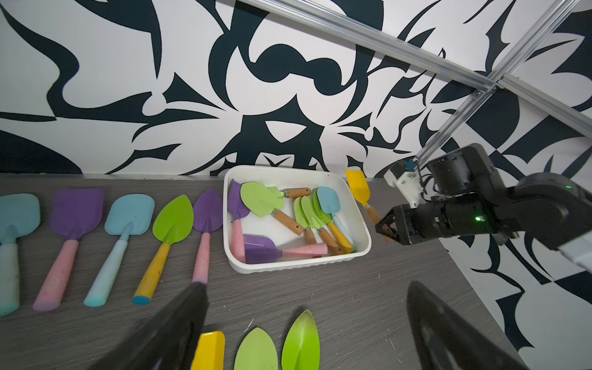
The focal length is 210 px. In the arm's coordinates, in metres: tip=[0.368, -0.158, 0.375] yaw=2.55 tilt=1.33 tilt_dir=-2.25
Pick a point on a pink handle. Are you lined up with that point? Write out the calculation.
Pink handle: pixel (56, 289)
Going straight down, the gripper lands: below the picture
Offset right in the picture ≈ -0.265 m
Offset up in the picture ≈ 0.087 m
Picture right, in the arm's axes = (cos(yaw), sin(yaw)) = (cos(2.55), sin(2.55)) = (-0.830, 0.558)
Picture up, in the arm's axes = (-sin(yaw), cos(yaw)) = (-0.558, -0.830)
Move = offset right × picture right + offset up × picture up = -0.265 × (-0.830, 0.558) + 0.087 × (-0.558, -0.830) = (0.171, -0.220) m
Target = tip + move = (0.368, -0.158) + (0.171, -0.220) = (0.539, -0.378) m
Length of the move = √(0.171² + (-0.220)²) = 0.279 m
Lined up (within 0.02 m)? 0.279 ≥ 0.02, so no
